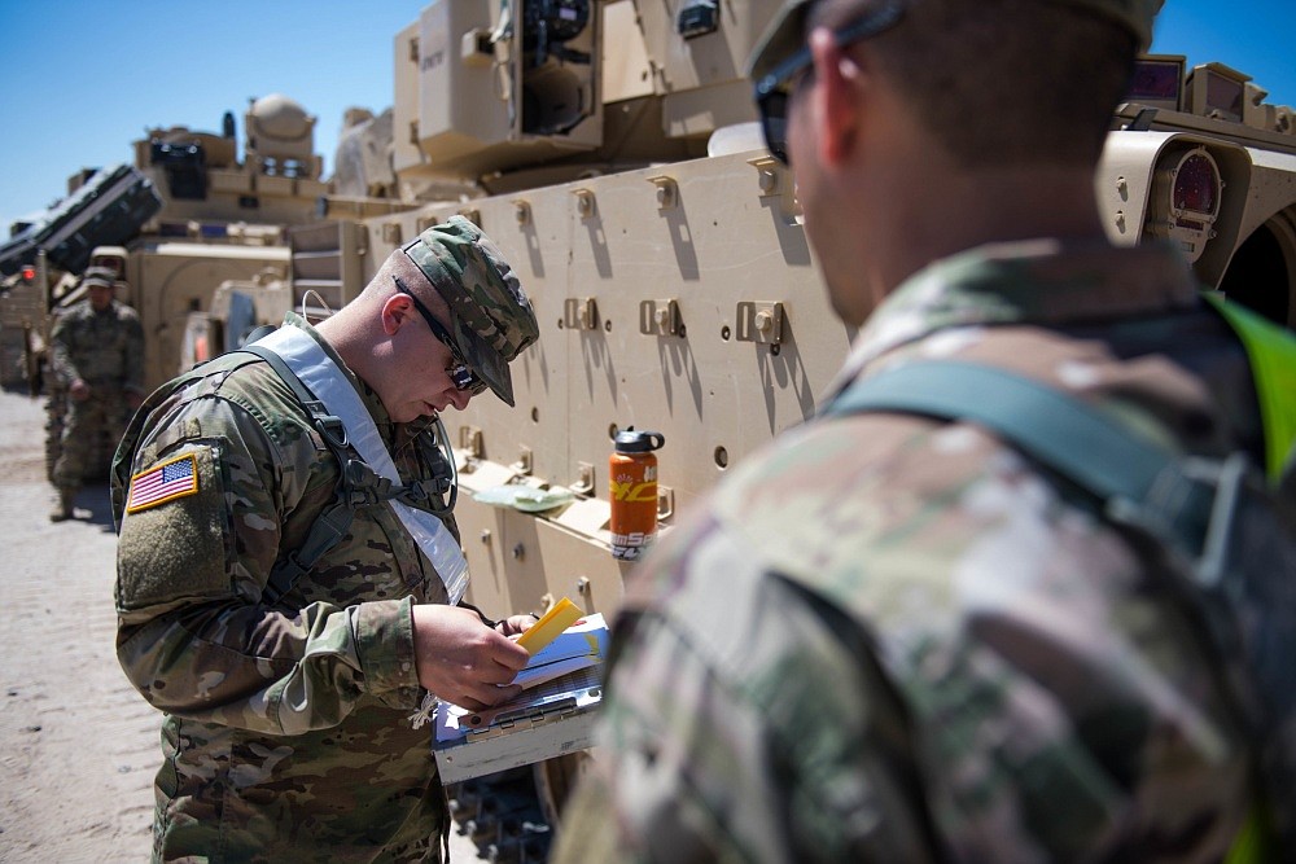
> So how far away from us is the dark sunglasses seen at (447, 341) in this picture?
5.6 ft
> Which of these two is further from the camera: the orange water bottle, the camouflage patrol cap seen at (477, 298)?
The orange water bottle
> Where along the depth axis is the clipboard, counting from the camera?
5.3 ft
